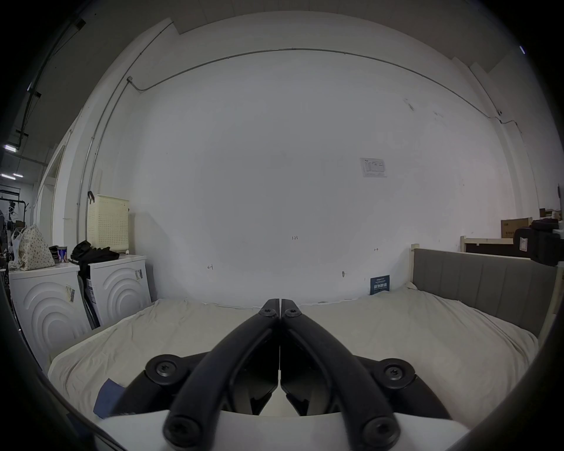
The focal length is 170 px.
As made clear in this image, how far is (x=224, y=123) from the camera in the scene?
1.203 metres

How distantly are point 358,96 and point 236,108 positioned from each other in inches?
45.36

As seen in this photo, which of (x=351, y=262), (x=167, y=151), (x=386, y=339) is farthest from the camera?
(x=167, y=151)

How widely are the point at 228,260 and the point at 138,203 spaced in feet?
3.648

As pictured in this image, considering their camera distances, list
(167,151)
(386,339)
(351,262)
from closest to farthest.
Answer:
(386,339), (351,262), (167,151)

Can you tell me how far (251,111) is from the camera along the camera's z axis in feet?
3.932

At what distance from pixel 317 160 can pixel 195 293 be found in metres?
1.403

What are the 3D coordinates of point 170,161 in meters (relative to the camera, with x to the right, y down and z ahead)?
(-1.001, -0.588, 1.216)

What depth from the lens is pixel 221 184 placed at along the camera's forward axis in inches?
46.56

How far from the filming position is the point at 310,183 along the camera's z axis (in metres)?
1.160

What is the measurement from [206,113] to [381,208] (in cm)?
172.2

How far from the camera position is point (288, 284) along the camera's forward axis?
3.708 ft

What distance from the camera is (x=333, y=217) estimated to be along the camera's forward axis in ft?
3.756

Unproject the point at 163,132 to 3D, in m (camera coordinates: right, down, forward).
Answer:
(-1.195, -0.948, 1.236)

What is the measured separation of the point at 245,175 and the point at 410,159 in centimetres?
143.2

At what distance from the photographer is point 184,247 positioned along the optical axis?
3.870 ft

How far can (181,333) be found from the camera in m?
0.614

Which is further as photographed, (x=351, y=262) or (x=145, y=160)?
(x=145, y=160)

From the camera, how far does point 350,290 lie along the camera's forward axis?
43.71 inches

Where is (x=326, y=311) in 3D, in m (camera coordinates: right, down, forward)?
(0.268, 0.516, 0.911)

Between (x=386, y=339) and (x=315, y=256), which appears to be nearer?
(x=386, y=339)

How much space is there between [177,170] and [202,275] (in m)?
0.908
